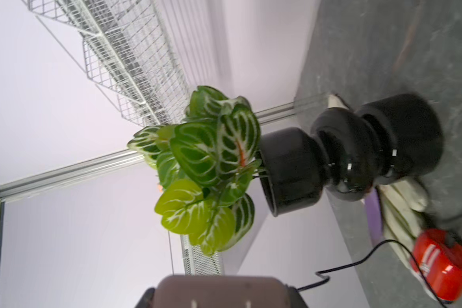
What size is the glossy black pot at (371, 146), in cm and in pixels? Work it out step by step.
Real span ≈ 18.1 cm
Edges: (265, 169), (442, 134)
Span in the image = √((442 − 265)² + (169 − 134)²) = 180 px
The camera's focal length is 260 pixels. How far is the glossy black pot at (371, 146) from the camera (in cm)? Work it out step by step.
Depth = focal length × real span ÷ span in the image = 260 × 18.1 ÷ 180 = 26.1 cm
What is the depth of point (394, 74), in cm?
31.7
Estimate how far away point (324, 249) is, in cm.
65.2
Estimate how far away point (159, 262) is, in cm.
70.7
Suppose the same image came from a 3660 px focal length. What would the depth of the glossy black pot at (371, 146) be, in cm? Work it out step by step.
Depth = focal length × real span ÷ span in the image = 3660 × 18.1 ÷ 180 = 368.0 cm
